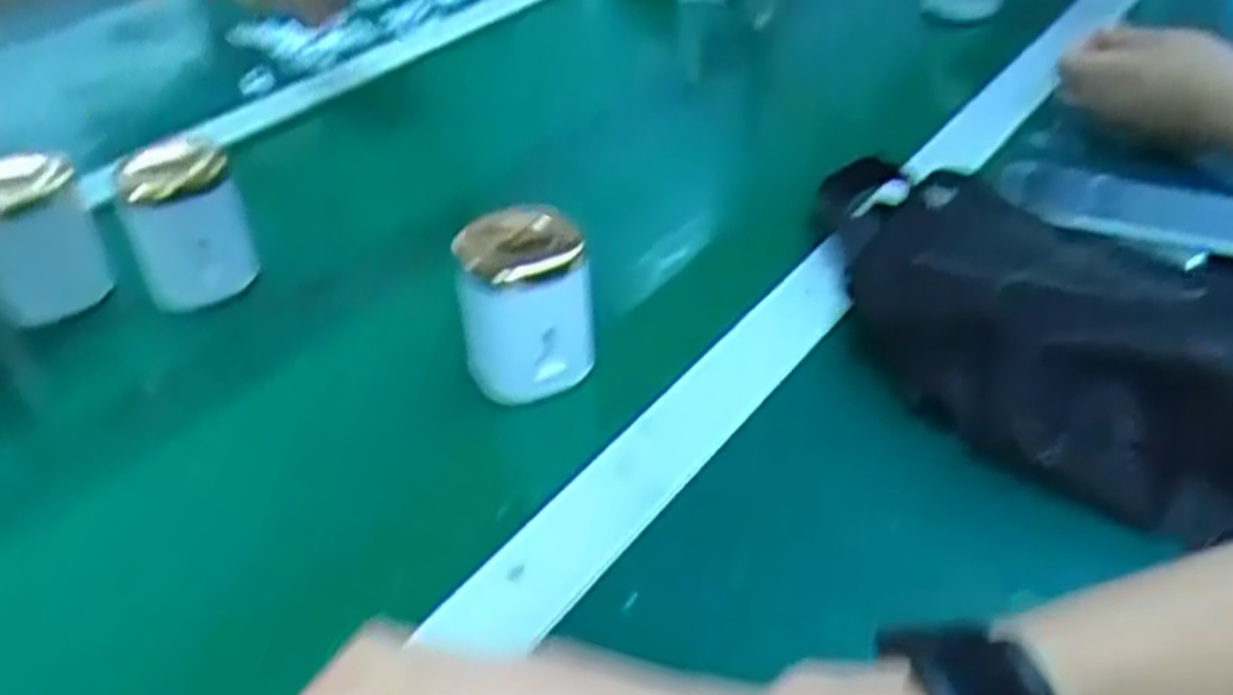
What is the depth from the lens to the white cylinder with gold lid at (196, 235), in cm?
58.2
